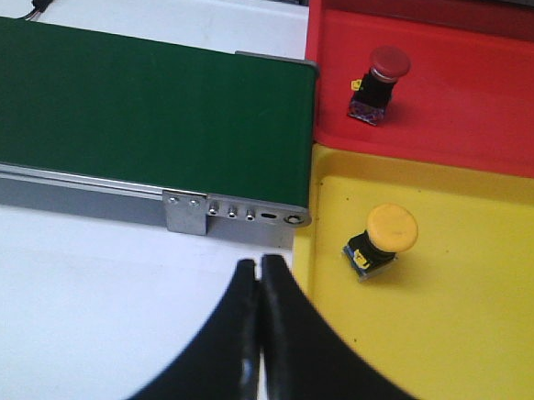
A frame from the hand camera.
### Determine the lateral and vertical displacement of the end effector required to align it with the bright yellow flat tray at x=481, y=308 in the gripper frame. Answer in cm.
Move the gripper 18.2 centimetres right and 17.1 centimetres down.

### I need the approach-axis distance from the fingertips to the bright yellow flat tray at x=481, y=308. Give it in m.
0.218 metres in the pointing direction.

